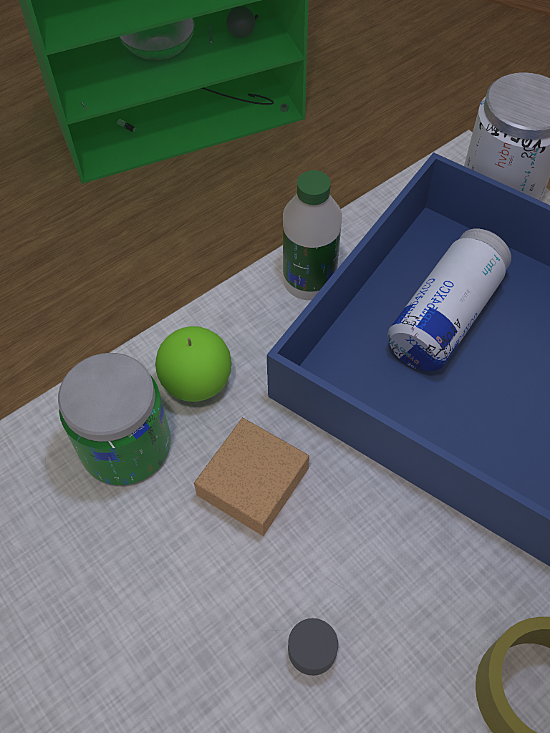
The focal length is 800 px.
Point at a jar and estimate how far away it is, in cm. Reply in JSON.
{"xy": [114, 418], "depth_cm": 63.5}
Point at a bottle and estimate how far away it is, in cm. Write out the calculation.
Position in the image: (310, 236)
Edges: (283, 235), (339, 235)
Size in the image = 339 - 283 = 56 px
Physical size ≈ 5.3 cm
Distance from the camera = focal length · physical size / size in the image = 800 · 5.3 / 56 = 75.7 cm
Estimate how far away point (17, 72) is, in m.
2.060
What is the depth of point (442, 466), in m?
0.653
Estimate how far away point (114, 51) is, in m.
1.819
